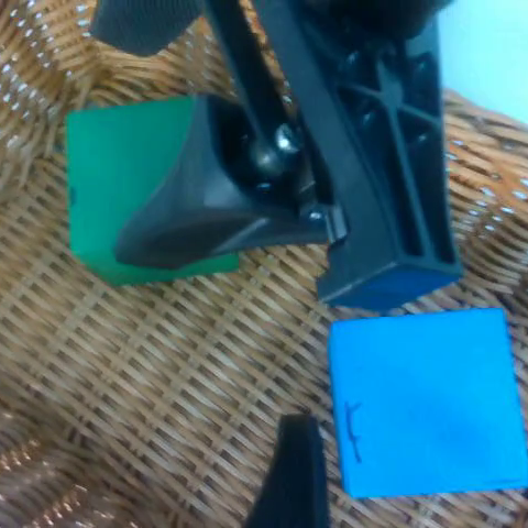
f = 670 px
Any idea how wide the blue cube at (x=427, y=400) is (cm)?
around 5.1 centimetres
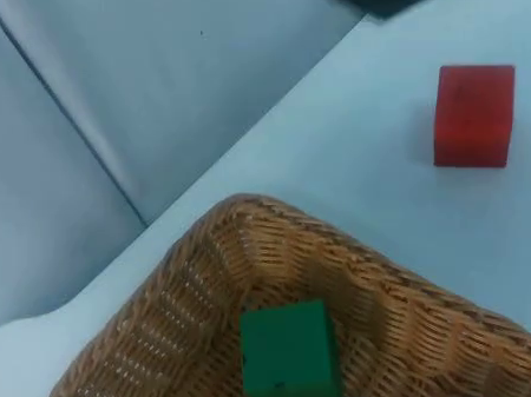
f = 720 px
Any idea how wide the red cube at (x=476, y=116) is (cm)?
around 4.8 centimetres
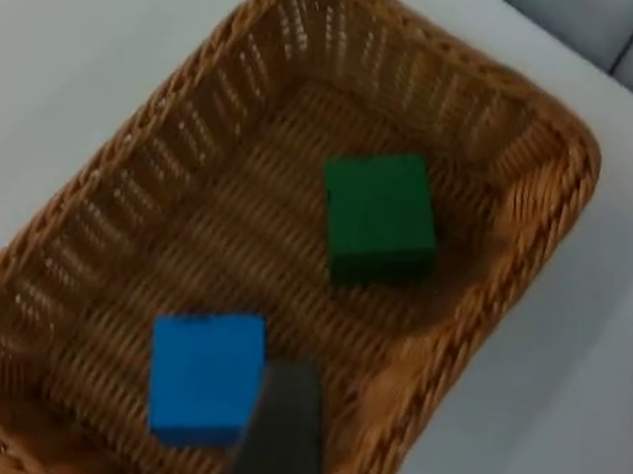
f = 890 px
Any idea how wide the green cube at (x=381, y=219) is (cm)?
around 4.9 centimetres
